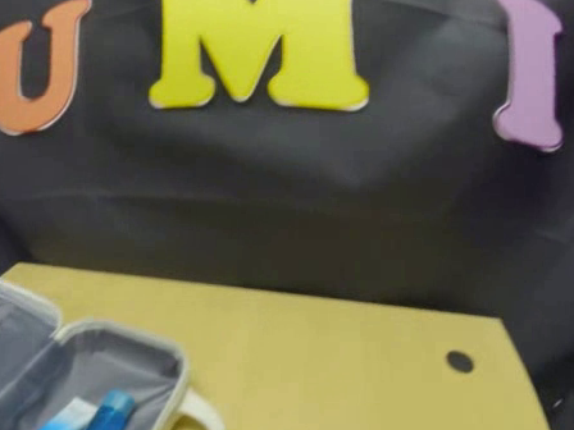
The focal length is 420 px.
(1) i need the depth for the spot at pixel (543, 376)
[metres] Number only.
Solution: 0.829
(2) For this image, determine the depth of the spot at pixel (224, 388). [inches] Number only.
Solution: 21.3
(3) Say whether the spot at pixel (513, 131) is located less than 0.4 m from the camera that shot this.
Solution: no
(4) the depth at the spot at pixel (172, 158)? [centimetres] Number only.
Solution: 77.0
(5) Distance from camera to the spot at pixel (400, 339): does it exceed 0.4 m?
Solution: yes
